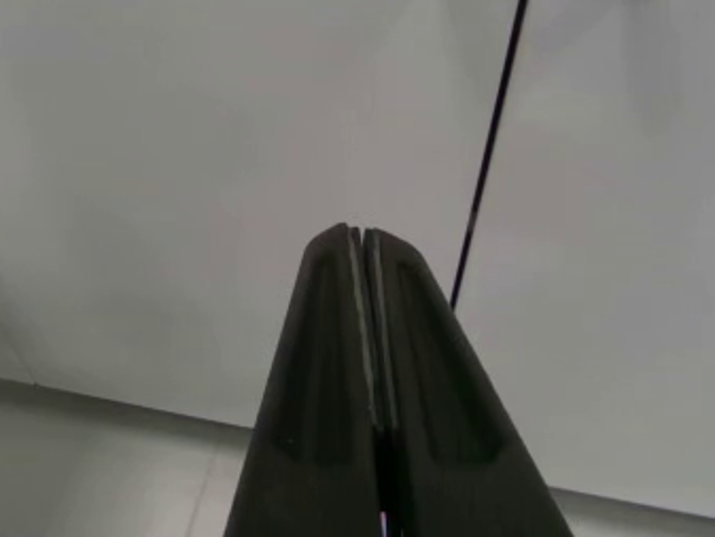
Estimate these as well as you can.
Prompt: Is the white cabinet doors located at (268,102) more remote from the camera than the point at (285,226)?
A) Yes
B) No
Response: B

Prompt: Compare the point at (147,489) with the point at (268,115): which one is closer to the camera?
A) the point at (268,115)
B) the point at (147,489)
Response: A

Prompt: What's the distance to the point at (626,310) from the camera position?
A) 6.3 in
B) 8.9 in
C) 17.9 in
D) 12.6 in
Response: C

Prompt: Between the point at (531,274) and the point at (81,257), which is at greater depth?
A) the point at (531,274)
B) the point at (81,257)
Response: B

